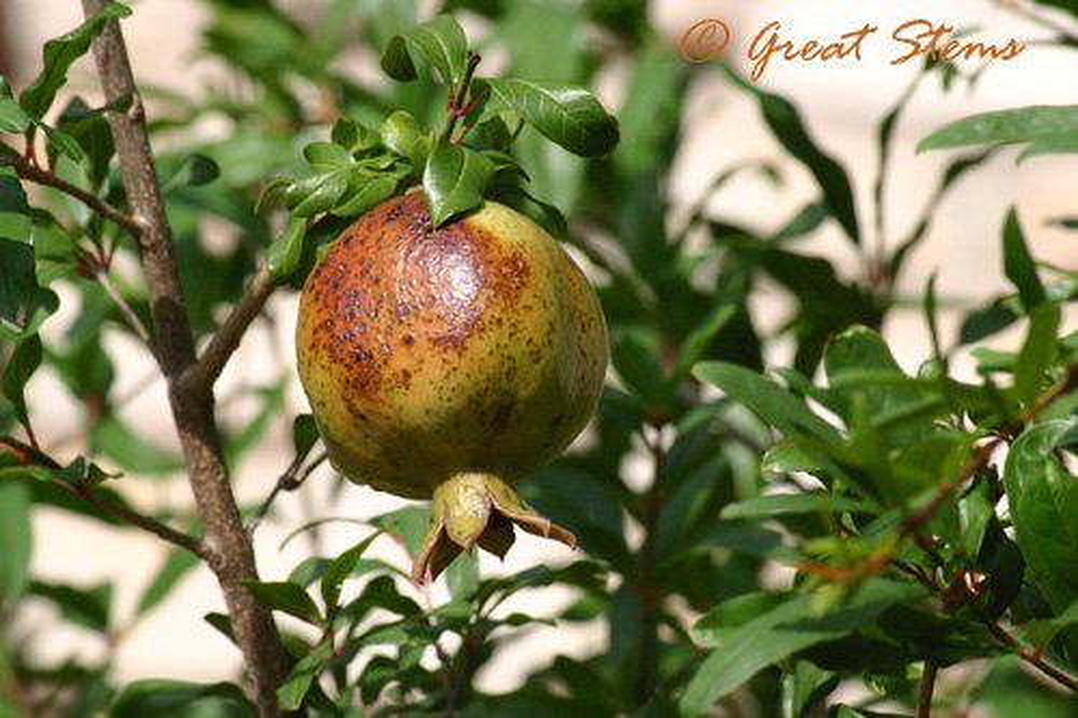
The camera is separated from the fruit stem by 50 centimeters.
The depth of the thin twig at (229, 333) minus the depth of the green leaf at (788, 637) comes out to 8 centimeters.
The depth of point (132, 119) exceeds that of point (462, 290) by 9 centimeters.
The scene depth at the pomegranate is 47 centimeters.
Point (988, 583) lies at roughly 50 centimeters from the camera.
